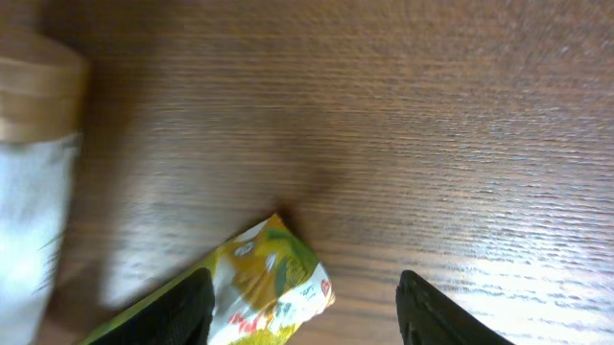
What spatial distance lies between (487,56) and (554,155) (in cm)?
4.5

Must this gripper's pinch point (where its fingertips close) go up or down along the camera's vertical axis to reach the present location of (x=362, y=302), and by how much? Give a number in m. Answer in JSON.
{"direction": "down", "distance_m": 0.026}

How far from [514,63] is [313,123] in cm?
7.5

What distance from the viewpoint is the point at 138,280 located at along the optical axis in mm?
160

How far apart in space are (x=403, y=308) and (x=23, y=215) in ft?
0.446

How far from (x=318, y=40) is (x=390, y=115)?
3.9 centimetres

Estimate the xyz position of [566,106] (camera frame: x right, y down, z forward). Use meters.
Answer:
(0.093, -0.023, 0.110)

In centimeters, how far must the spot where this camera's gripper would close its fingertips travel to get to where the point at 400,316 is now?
3.0

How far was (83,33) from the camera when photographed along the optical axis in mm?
128

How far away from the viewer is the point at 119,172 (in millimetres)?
144

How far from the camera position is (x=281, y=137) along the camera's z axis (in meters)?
0.128

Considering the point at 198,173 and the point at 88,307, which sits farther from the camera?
the point at 88,307

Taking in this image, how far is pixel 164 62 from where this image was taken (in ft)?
0.416

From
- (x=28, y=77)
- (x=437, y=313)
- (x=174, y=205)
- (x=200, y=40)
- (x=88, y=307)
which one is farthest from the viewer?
(x=88, y=307)

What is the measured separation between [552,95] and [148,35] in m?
0.154

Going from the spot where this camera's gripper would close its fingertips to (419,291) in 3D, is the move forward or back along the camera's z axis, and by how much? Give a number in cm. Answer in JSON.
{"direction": "back", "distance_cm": 1.7}

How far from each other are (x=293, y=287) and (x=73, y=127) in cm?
10.1

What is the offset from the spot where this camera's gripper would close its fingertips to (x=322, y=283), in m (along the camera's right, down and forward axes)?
(0.007, 0.006, 0.018)

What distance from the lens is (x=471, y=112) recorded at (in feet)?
0.376

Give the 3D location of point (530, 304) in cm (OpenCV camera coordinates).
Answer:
(9.6, 5.7, 13.1)

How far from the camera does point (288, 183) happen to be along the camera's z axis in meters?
0.133

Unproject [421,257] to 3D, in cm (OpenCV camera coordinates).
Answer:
(5.0, 3.7, 13.3)

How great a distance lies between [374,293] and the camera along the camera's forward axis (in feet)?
0.464

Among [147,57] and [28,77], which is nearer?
[28,77]

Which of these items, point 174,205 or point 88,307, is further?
point 88,307

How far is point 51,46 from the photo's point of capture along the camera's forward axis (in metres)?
0.107

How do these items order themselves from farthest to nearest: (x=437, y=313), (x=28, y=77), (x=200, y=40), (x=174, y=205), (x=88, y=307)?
(x=88, y=307)
(x=174, y=205)
(x=200, y=40)
(x=28, y=77)
(x=437, y=313)
